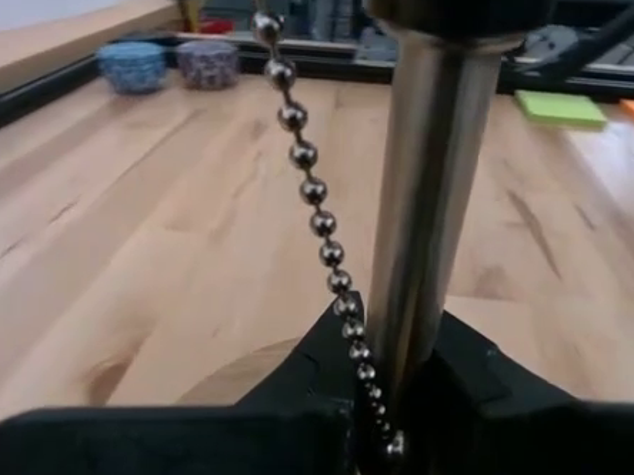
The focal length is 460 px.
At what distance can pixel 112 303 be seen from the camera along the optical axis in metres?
0.210

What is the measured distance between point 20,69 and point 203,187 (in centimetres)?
25.6

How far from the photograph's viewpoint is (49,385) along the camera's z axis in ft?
0.581

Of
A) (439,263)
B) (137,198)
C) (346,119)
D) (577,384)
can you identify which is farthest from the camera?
(346,119)

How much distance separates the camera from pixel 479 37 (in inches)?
1.88

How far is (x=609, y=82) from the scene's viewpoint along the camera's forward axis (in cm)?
43.7

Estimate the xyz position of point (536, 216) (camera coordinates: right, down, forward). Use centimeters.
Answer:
(13.2, -1.3, 26.9)

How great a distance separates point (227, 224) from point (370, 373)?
19.4cm

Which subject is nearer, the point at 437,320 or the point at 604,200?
the point at 437,320

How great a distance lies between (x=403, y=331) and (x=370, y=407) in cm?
1.4

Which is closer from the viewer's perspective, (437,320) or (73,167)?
(437,320)

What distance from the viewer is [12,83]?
40.7 centimetres

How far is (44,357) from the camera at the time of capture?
7.35 inches

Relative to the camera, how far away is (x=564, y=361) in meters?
0.192

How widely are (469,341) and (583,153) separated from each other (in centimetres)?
32.9

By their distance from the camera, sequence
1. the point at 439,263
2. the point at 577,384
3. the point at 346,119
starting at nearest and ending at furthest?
1. the point at 439,263
2. the point at 577,384
3. the point at 346,119

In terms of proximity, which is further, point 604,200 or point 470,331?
point 604,200

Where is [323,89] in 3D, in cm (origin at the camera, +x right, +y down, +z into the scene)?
(0.6, -13.6, 42.2)

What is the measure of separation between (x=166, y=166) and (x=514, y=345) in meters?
0.233

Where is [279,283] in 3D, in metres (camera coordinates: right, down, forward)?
(-0.018, 0.022, 0.223)

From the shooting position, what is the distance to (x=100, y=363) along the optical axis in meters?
0.185

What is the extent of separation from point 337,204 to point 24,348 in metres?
0.169

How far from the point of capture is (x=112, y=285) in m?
0.217
